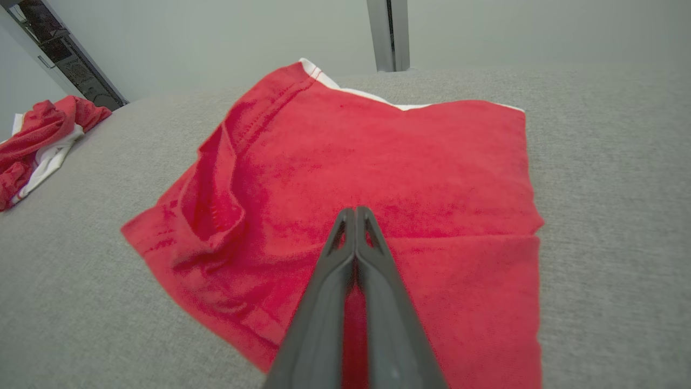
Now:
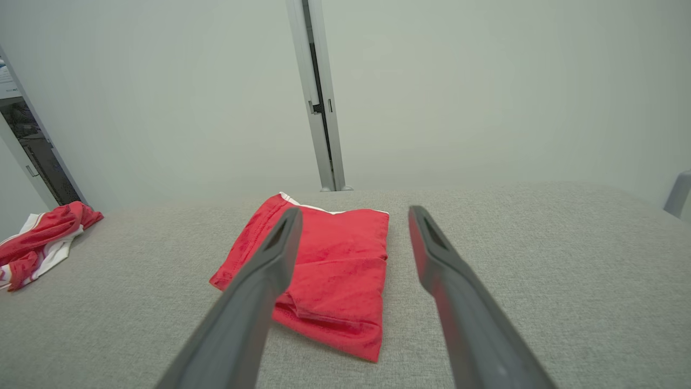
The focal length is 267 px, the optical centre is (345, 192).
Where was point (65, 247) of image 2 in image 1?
[59, 154]
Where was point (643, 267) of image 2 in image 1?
out of view
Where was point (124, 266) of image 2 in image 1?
[104, 185]
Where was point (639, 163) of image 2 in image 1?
out of view
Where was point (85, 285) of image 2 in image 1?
[60, 210]
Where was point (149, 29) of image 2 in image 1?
out of view
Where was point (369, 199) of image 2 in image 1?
[464, 83]
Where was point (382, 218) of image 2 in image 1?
[515, 123]
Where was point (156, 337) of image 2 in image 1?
[110, 318]
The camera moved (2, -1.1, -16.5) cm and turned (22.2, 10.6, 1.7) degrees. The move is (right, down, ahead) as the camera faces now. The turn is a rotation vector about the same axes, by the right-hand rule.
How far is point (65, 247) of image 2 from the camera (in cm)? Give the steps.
Same point in image 1: (59, 154)
Lens distortion: too large to triangulate
Depth by eye ≈ 43.1 cm
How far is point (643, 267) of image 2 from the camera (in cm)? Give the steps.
Same point in image 1: out of view, so can't triangulate
Depth by eye ≈ 25.5 cm
